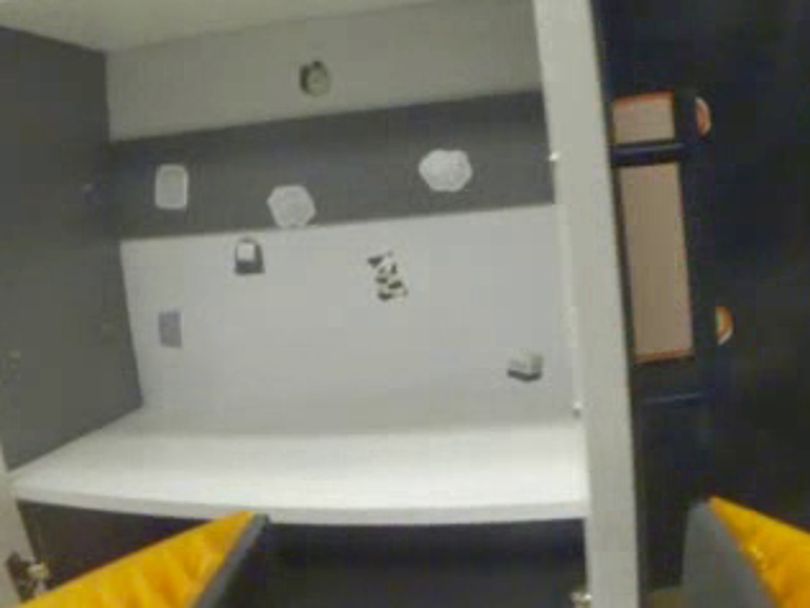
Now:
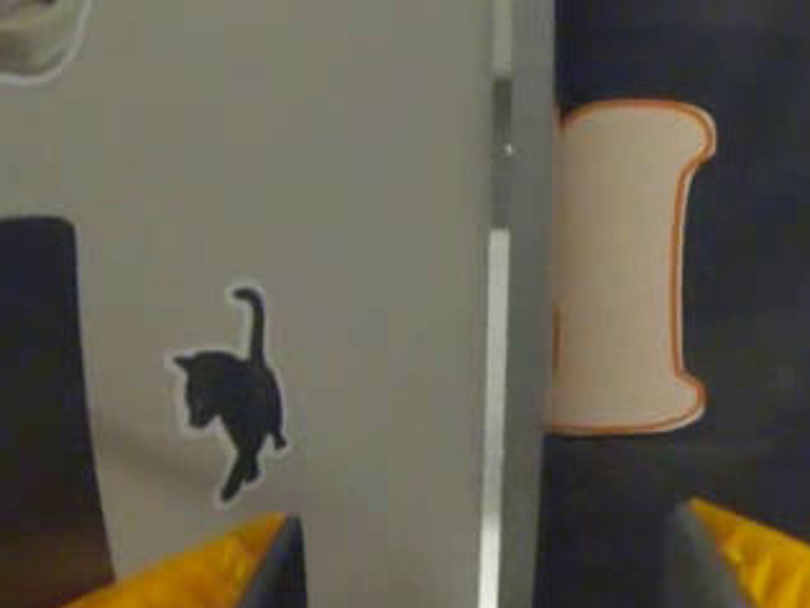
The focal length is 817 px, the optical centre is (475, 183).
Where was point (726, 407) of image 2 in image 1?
[750, 326]
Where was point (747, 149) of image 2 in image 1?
[734, 123]
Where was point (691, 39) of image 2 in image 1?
[679, 45]
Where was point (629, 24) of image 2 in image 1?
[632, 37]
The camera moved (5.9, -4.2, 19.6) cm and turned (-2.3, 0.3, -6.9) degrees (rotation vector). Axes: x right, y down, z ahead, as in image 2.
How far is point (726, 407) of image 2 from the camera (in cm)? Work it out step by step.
Match in image 1: (750, 326)
Lens distortion: too large to triangulate
Depth: about 66.4 cm
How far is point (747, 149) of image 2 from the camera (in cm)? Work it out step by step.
Match in image 1: (734, 123)
Lens distortion: too large to triangulate
Depth: about 63.9 cm
